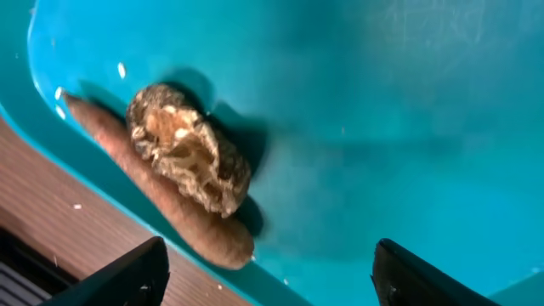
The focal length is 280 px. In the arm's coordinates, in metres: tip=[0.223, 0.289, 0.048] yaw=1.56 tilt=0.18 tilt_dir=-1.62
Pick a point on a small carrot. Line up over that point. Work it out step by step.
Small carrot: pixel (213, 234)
Where the gripper would land: (287, 179)
Gap right in the picture ≈ -0.033 m
Gap up in the picture ≈ -0.021 m
Picture right, in the arm's axes = (cos(yaw), sin(yaw)) = (cos(1.56), sin(1.56)) = (0.011, 1.000)
Picture up, in the arm's axes = (-sin(yaw), cos(yaw)) = (-1.000, 0.011)
Move = gap right × picture right + gap up × picture up = -0.033 × (0.011, 1.000) + (-0.021) × (-1.000, 0.011) = (0.021, -0.033) m
Target = tip + move = (0.223, 0.289) + (0.021, -0.033) = (0.244, 0.256) m
Distance to move = √(0.021² + (-0.033)²) = 0.039 m
Already lined up (within 0.02 m)? 0.039 ≥ 0.02, so no
